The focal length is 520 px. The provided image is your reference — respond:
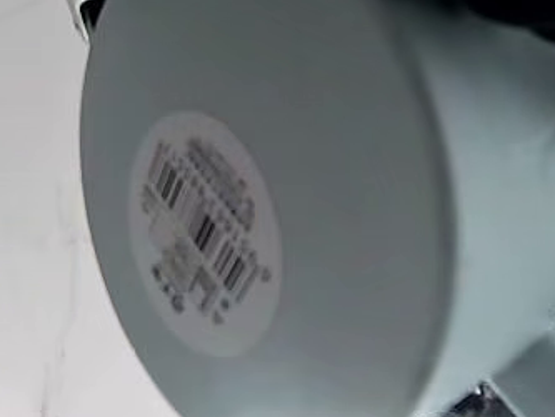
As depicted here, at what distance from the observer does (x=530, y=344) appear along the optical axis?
0.080m

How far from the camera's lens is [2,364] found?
0.526 meters

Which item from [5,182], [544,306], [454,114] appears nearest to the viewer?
[454,114]

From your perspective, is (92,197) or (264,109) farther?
(92,197)

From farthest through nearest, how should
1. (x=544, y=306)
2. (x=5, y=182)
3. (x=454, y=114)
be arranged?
1. (x=5, y=182)
2. (x=544, y=306)
3. (x=454, y=114)

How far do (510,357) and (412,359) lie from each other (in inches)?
1.07

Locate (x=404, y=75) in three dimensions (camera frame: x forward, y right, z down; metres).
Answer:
(0.053, 0.013, -0.014)

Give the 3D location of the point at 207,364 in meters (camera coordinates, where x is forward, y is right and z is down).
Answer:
(0.082, -0.011, 0.024)

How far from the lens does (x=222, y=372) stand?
3.14 inches

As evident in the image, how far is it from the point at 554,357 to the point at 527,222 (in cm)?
3.0

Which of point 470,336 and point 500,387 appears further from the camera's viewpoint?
point 500,387

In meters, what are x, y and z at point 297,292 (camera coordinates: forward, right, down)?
(0.069, 0.003, 0.011)

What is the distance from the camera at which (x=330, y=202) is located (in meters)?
0.062

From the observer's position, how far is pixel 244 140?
0.072m

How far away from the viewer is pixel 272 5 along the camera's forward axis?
6.4 cm

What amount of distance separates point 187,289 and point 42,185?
1.745 feet

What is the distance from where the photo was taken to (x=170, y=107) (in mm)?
79

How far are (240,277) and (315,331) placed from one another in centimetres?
1.3

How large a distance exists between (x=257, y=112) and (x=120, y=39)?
30 millimetres

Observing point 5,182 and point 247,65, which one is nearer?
point 247,65

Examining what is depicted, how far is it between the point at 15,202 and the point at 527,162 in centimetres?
56.3

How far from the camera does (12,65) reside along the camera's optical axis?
1.774 feet

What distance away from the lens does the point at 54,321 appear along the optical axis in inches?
22.16
